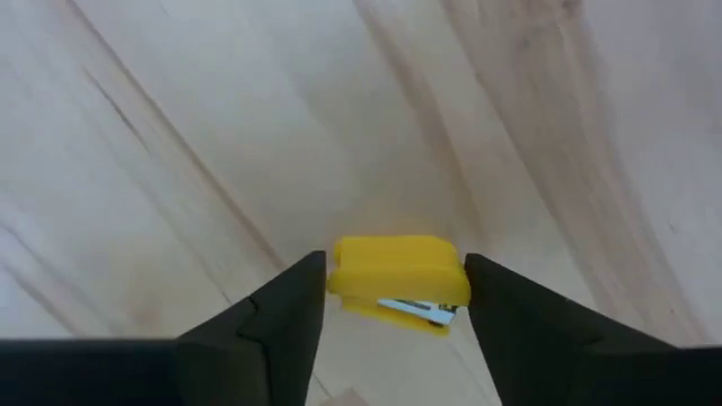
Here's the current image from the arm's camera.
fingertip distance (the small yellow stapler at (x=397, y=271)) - 0.8 inches.
